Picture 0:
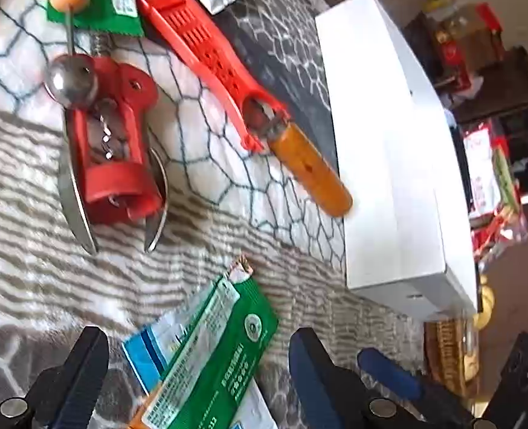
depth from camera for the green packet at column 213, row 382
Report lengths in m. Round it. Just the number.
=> 0.18
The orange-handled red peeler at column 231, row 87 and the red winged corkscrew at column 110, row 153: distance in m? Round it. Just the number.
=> 0.12
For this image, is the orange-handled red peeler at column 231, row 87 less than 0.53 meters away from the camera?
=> yep
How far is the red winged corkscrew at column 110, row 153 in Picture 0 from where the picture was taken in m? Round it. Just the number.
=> 0.16
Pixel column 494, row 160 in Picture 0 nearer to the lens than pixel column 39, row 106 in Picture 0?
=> nope
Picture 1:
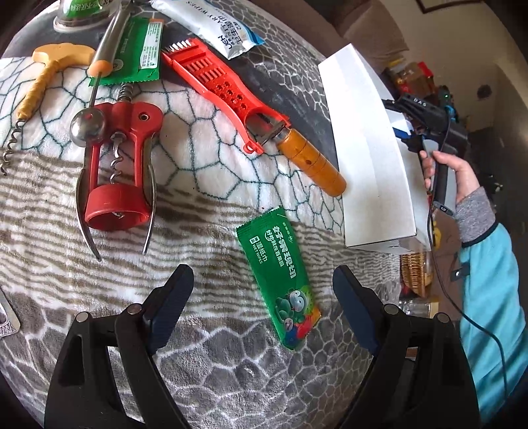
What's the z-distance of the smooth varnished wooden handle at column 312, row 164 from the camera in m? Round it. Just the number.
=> 0.20
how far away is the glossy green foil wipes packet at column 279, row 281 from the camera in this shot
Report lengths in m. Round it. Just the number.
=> 0.16
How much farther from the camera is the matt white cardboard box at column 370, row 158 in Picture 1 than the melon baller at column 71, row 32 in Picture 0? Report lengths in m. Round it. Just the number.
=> 0.10
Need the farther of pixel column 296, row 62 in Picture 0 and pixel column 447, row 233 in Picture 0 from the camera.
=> pixel column 447, row 233 in Picture 0
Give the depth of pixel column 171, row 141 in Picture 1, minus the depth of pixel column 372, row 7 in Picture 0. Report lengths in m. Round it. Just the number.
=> -0.30
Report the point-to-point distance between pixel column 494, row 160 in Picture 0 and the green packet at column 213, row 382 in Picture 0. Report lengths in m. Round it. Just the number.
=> 0.77
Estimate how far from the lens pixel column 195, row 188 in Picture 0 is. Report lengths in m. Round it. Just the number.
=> 0.21
